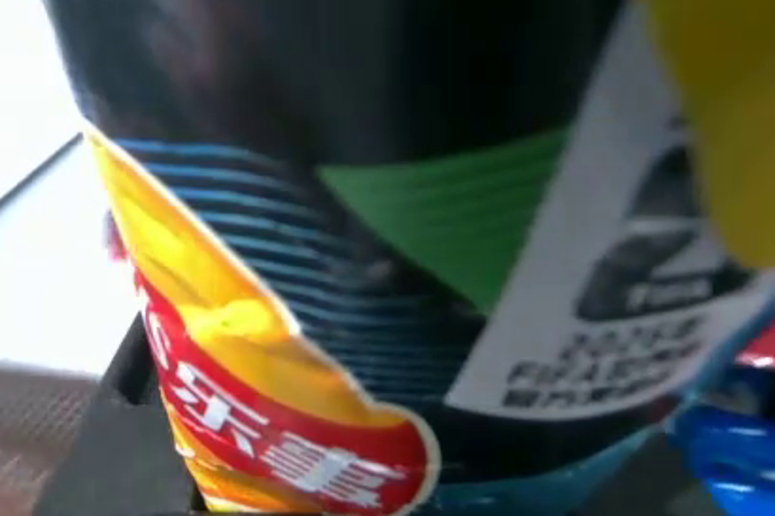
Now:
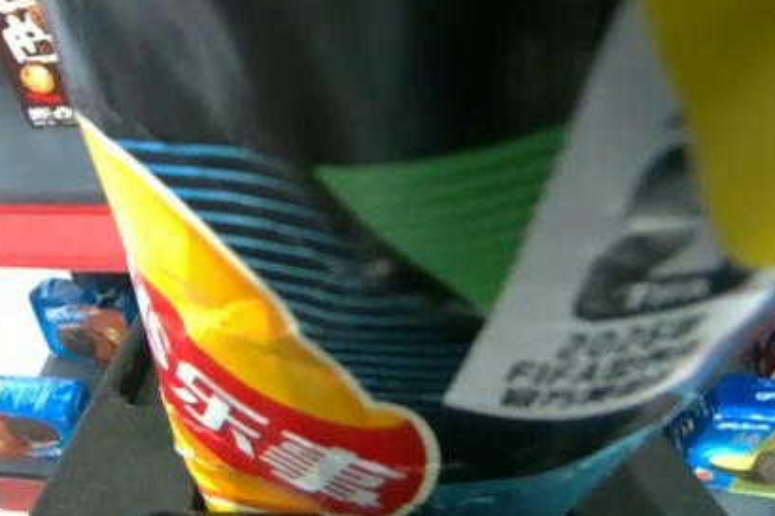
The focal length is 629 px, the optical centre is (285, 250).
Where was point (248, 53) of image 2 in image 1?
on the gripper
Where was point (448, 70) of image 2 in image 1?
on the gripper
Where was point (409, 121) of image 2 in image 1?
on the gripper
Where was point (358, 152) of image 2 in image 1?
on the gripper
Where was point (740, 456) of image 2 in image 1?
out of view
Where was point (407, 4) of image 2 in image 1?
on the gripper
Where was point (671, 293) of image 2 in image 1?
on the gripper
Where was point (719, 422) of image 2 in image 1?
out of view
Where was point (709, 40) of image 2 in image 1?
on the gripper
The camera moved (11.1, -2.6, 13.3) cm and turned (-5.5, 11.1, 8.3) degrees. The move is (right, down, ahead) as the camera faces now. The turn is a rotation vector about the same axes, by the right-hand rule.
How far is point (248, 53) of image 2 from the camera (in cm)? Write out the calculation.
Same point in image 1: it moves with the camera, so can't triangulate
Depth by eye ~ 3.5 cm
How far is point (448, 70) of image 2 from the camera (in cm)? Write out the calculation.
Same point in image 1: it moves with the camera, so can't triangulate
Depth by eye ~ 3.3 cm
